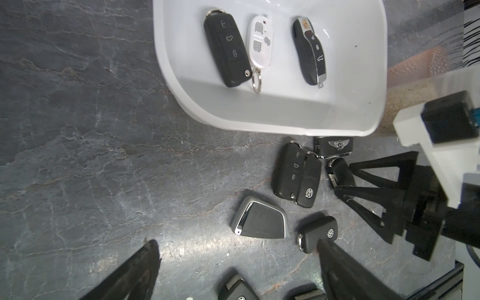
> Quick one: depth of the black car key @ (224, 38) (cm)? Reply in plain English.
16.1 cm or so.
> Tell me how to nudge the arm so it's aiming right at the black car key @ (224, 38). In cm, please. Reply in plain English.
I'd say 1.3 cm left and 10.6 cm up.
